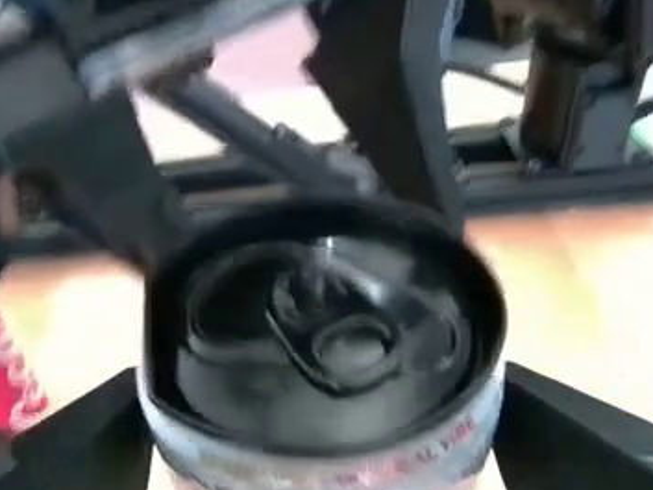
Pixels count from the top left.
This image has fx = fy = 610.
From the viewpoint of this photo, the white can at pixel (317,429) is 8 centimeters away.
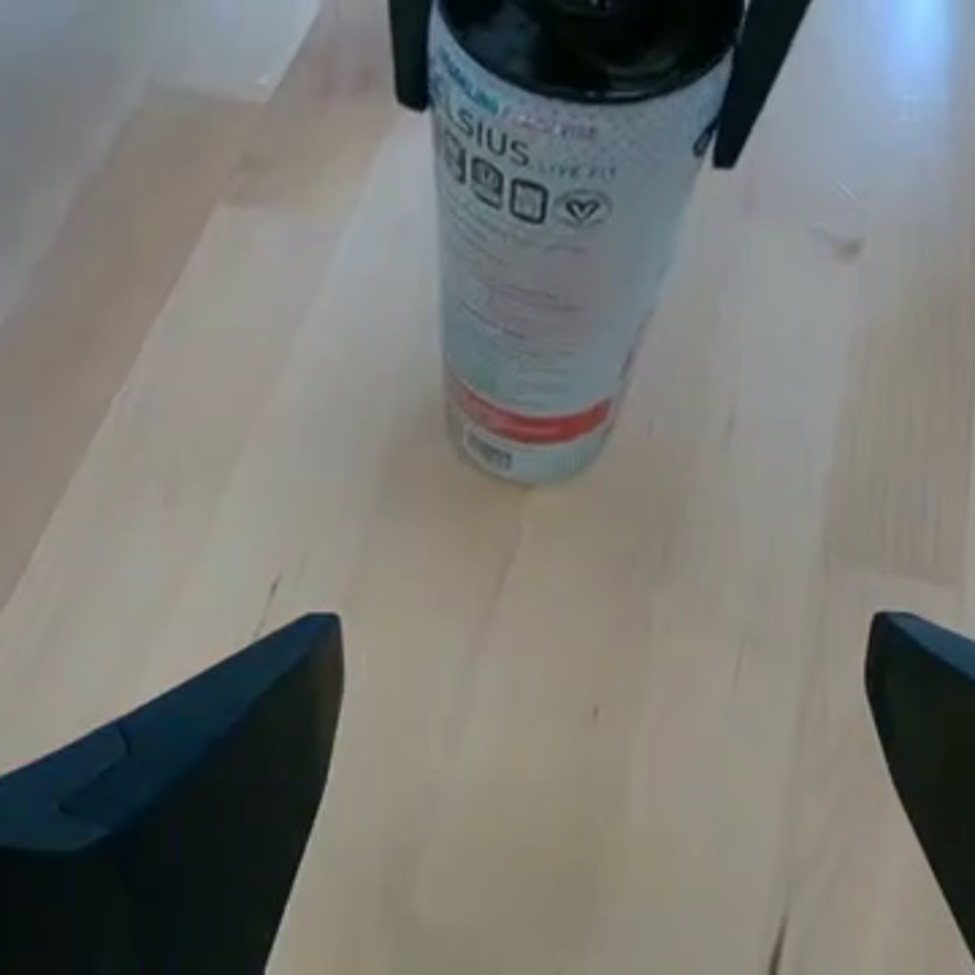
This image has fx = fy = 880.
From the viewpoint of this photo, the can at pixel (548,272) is 18 centimeters away.
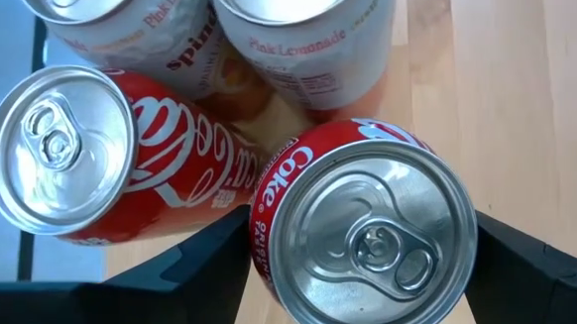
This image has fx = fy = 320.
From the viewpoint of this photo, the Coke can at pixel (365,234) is 8 centimeters away.
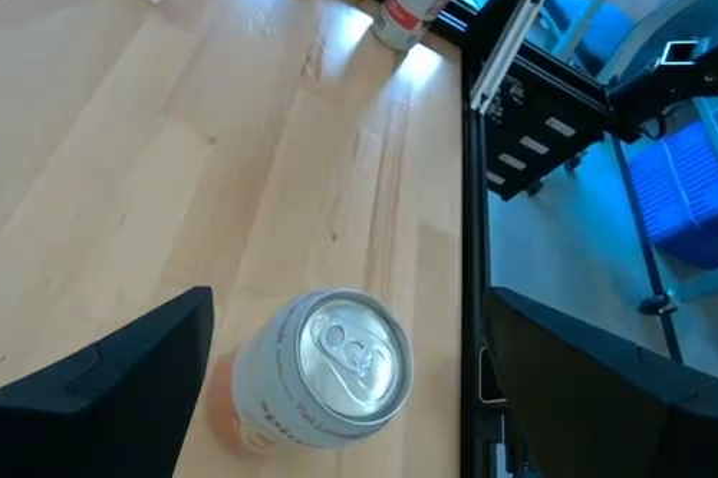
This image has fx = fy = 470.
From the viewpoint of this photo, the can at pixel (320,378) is 18 centimeters away.
